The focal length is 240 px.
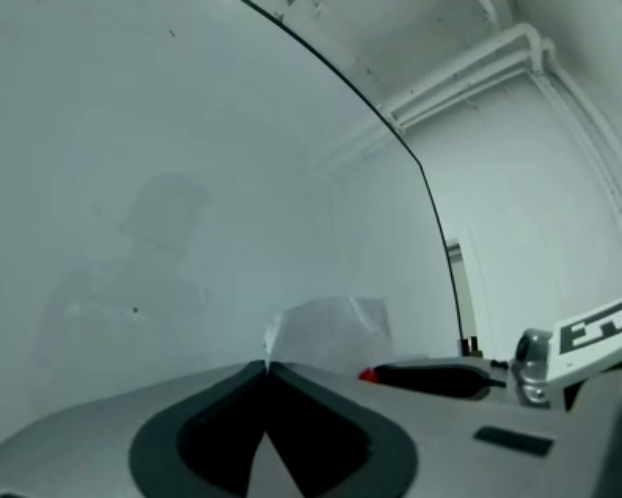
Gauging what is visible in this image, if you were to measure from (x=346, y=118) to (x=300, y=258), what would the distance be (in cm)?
30.4

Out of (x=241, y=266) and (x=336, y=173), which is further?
(x=336, y=173)

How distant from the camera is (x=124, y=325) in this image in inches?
3.47

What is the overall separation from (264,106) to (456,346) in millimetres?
628

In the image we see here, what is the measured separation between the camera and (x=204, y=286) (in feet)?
0.413

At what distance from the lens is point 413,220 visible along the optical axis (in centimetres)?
48.3

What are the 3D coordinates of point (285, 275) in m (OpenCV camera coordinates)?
(-0.019, 0.020, 0.175)

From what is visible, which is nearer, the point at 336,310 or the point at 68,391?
the point at 68,391

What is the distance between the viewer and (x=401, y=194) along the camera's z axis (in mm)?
471

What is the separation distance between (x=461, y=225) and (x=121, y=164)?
1.992m

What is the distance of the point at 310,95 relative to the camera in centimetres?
30.8

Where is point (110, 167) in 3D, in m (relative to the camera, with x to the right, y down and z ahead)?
(-0.108, -0.046, 0.098)

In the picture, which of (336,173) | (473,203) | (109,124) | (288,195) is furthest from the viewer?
(473,203)

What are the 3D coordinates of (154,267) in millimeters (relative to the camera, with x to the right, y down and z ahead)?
(-81, 10, 106)

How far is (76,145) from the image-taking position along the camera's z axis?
8.4cm

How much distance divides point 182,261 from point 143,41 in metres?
0.194

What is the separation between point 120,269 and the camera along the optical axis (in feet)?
0.304

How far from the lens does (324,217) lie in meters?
0.236

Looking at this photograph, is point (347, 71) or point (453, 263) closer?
point (453, 263)

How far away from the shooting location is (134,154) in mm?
110

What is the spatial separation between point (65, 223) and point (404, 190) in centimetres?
53.9

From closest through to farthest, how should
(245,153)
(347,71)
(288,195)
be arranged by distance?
(245,153) < (288,195) < (347,71)

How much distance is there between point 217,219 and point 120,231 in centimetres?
6.1
